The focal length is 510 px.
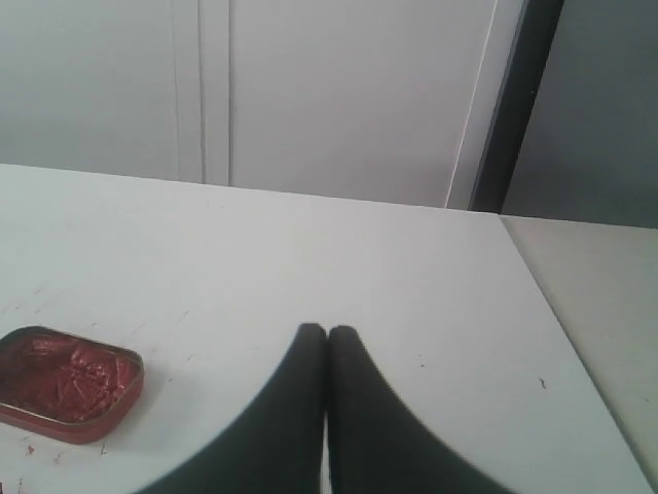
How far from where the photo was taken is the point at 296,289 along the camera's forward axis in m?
0.57

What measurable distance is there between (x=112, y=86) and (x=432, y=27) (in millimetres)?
537

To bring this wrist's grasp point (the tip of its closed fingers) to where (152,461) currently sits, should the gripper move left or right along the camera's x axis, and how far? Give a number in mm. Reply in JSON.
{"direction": "left", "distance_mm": 132}

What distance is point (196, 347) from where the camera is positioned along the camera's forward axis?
0.48 meters

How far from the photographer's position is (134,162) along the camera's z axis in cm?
92.7

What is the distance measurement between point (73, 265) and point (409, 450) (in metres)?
0.61

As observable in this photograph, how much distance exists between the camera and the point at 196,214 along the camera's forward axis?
2.337 feet

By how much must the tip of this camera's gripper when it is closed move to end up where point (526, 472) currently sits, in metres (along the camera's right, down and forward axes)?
(0.150, 0.155, 0.269)

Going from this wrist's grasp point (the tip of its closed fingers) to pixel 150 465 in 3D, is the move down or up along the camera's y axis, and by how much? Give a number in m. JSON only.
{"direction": "down", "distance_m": 0.145}

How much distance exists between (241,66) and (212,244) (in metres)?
0.34

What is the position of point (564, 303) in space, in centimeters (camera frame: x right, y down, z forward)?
(27.2, 9.0, 58.5)

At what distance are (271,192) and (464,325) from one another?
37.4 centimetres

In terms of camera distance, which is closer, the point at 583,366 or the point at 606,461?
the point at 606,461

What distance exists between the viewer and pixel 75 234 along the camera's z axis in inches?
25.51

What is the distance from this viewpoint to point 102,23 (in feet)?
2.71

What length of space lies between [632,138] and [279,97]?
58.1 cm

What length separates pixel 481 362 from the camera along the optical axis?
490 mm

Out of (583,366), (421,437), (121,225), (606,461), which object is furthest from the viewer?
(121,225)

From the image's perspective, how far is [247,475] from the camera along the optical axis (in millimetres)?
59

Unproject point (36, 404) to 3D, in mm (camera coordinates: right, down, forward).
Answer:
(-229, 142, 402)

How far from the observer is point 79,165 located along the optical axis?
3.092 ft

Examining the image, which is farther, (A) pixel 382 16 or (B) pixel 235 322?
(A) pixel 382 16

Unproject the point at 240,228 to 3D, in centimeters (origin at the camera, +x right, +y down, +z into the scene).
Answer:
(-11.8, 0.7, 68.3)

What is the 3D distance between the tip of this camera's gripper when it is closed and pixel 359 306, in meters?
0.44

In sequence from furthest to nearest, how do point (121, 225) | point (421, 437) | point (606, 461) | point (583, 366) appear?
1. point (121, 225)
2. point (583, 366)
3. point (606, 461)
4. point (421, 437)

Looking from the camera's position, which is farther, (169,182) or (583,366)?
(169,182)

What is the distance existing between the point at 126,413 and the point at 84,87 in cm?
65.2
